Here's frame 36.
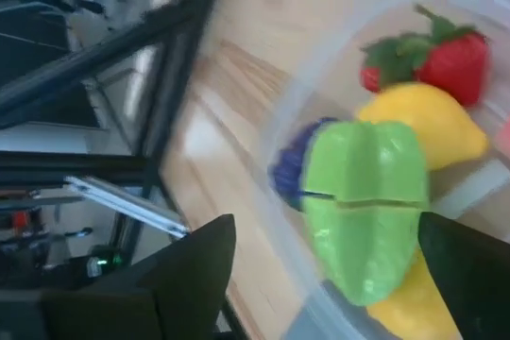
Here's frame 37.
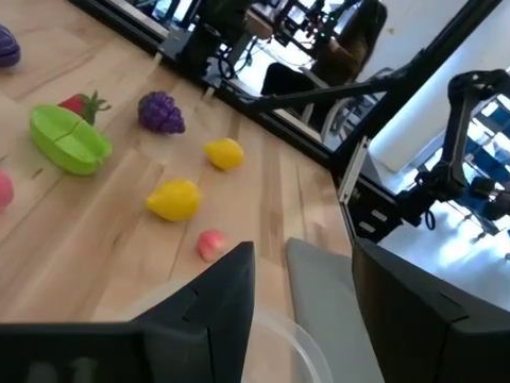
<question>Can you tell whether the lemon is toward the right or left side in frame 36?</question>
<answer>right</answer>
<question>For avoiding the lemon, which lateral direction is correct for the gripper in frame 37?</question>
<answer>right</answer>
